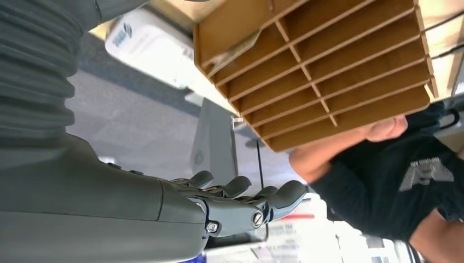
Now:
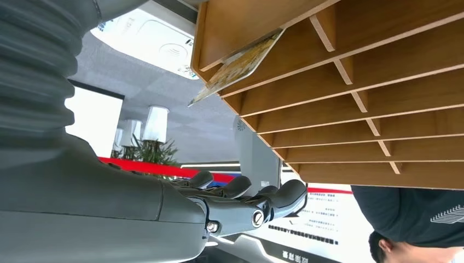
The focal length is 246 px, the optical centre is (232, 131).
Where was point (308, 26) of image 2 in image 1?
[271, 30]
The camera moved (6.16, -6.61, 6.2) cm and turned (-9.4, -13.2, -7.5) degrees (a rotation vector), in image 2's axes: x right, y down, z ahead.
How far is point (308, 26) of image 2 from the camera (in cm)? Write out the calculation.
Same point in image 1: (271, 30)
Lens distortion: small
Without the rotation = (271, 30) rotated by (9.4, 13.2, 7.5) degrees = (358, -20)
Disparity in x = 358 - 308 = 50 px
Pixels from centre = 358 - 232 = 126 px
Depth = (focal length * move right - pixels from centre * move ahead) / disparity = (246 * 6.16 - 126 * 6.2) / 50 = (1515.36 - 781.2) / 50 = 734.16 / 50 = 14.7 cm
